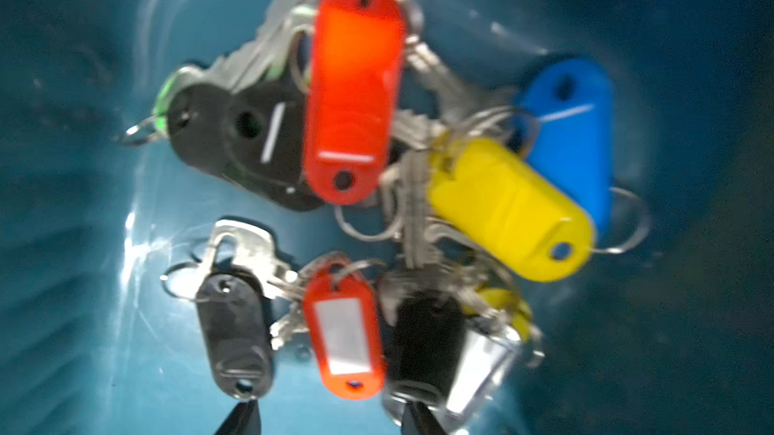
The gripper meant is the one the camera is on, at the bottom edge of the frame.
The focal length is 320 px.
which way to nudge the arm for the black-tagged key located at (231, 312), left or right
left
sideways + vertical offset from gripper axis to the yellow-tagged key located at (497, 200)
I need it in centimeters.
3.9 cm to the right, then 5.9 cm up
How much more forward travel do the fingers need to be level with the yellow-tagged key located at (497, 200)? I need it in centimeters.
1.3 cm
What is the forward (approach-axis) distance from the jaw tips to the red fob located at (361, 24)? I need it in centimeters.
1.4 cm
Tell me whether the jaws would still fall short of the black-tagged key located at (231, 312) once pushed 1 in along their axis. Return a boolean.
false
